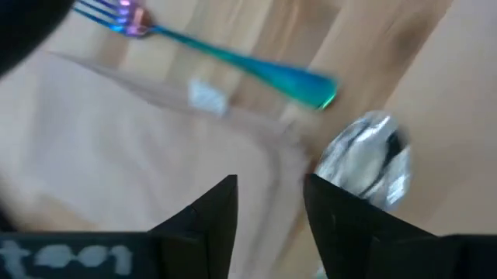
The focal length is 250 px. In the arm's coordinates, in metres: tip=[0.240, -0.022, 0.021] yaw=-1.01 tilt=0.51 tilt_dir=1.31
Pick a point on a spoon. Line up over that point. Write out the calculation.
Spoon: pixel (365, 158)
Where the gripper would land: (290, 176)
Offset right in the image ≈ 0.039 m
Offset up in the image ≈ 0.011 m
Image right, in the arm's axes = (cos(yaw), sin(yaw)) = (cos(-1.01), sin(-1.01)) = (0.532, -0.847)
Image up, in the arm's axes = (-sin(yaw), cos(yaw)) = (0.847, 0.532)
Move = offset right · image right + offset up · image up = 0.039 · (0.532, -0.847) + 0.011 · (0.847, 0.532) = (0.030, -0.027) m
Goal = tip + move = (0.240, -0.022) + (0.030, -0.027) = (0.270, -0.049) m
Length of the move = √(0.030² + (-0.027)²) = 0.040 m
Already lined up (within 0.02 m)? 0.040 ≥ 0.02, so no
